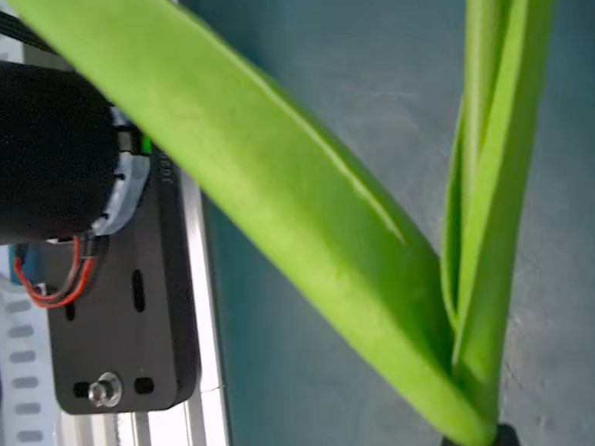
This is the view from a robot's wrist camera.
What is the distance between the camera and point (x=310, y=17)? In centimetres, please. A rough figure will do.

20 centimetres

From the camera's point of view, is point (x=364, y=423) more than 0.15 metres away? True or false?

True

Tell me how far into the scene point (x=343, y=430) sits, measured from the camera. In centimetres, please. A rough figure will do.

20 centimetres

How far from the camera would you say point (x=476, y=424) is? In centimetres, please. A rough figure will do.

8 centimetres

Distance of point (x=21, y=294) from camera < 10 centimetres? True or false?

False

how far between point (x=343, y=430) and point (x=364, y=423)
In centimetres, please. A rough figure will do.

1 centimetre

